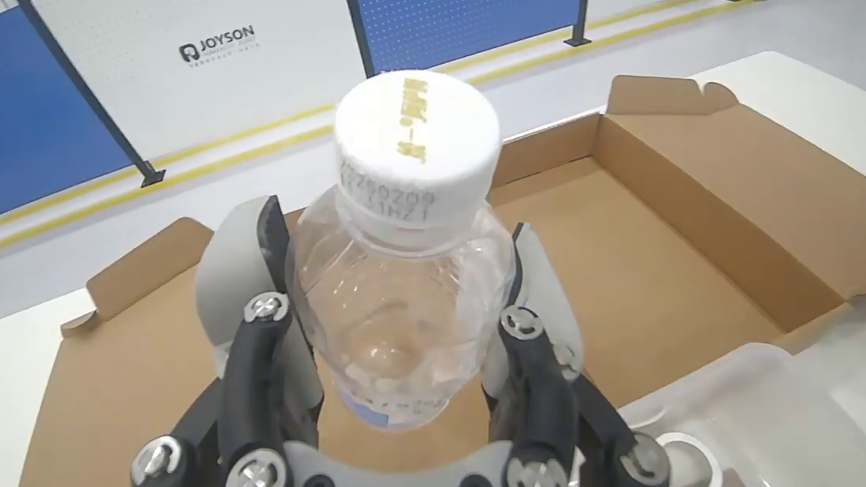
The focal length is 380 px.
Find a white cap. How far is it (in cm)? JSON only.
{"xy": [416, 139], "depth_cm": 7.7}
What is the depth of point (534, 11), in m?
2.355
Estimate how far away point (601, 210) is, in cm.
45.2
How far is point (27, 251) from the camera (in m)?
2.030
